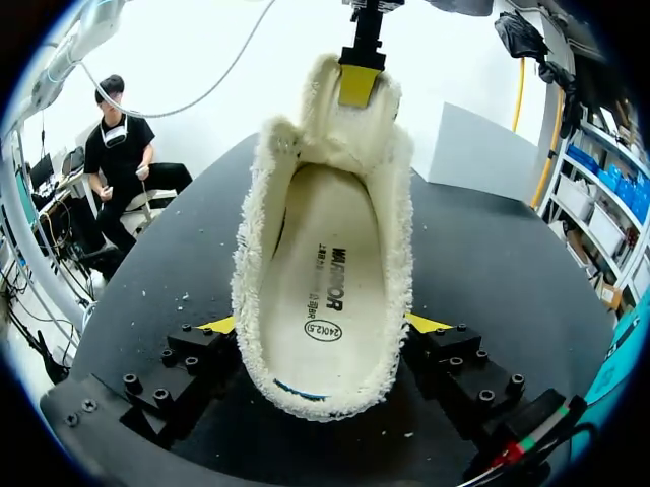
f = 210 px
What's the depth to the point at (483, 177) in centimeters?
Roughly 31.0 centimetres.
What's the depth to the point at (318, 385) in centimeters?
Roughly 7.2 centimetres.
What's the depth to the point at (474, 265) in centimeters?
Roughly 17.1 centimetres.
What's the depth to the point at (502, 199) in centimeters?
Roughly 32.2 centimetres.
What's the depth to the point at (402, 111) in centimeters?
Roughly 38.7 centimetres.
